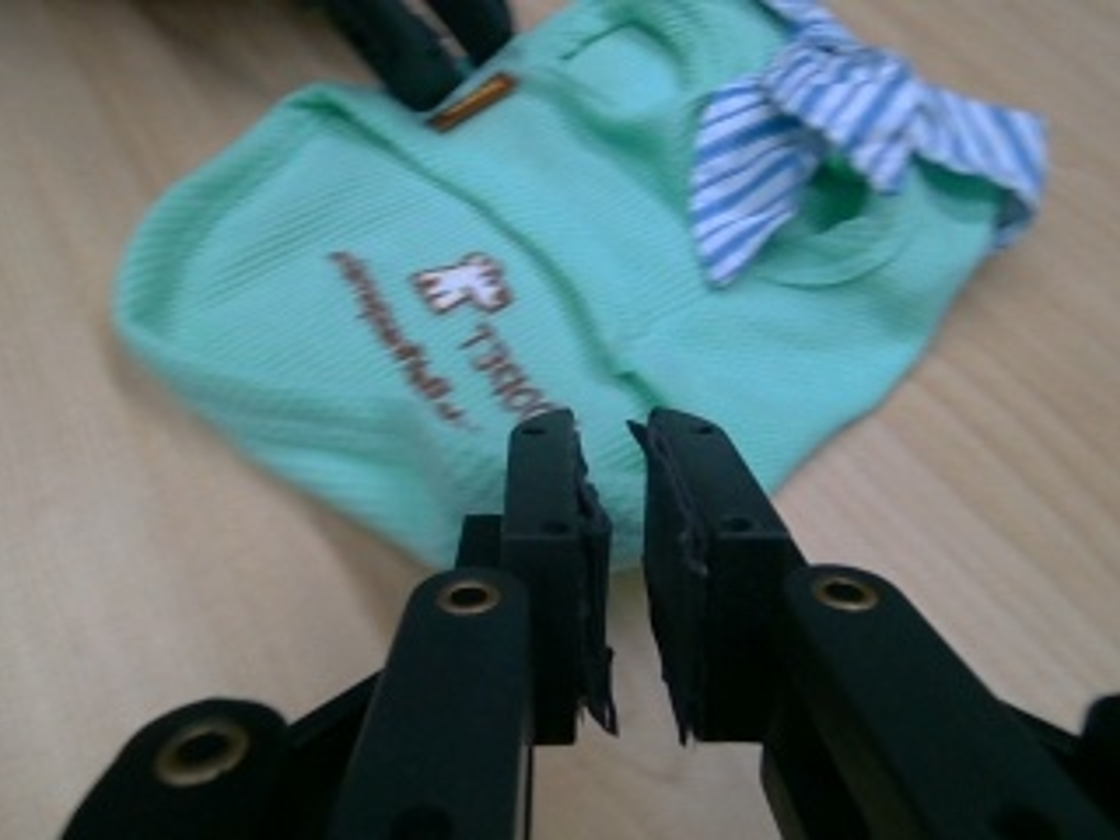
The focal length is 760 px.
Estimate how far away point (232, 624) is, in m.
0.15
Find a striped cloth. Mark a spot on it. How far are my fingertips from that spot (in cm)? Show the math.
Where the fingertips would meet: pixel (608, 464), depth ≈ 11.2 cm
Striped cloth: pixel (841, 99), depth ≈ 20.1 cm
Forward = object depth - fingertip depth = 20.1 - 11.2 = 8.9 cm
Right of the fingertips ≈ 6.9 cm
Down from the fingertips ≈ -9.1 cm
Distance = sqrt(forward^2 + right^2 + down^2) = sqrt(8.9^2 + 6.9^2 + (-9.1)^2) = 14.5 cm
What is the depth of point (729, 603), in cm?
7.5
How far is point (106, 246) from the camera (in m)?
0.20
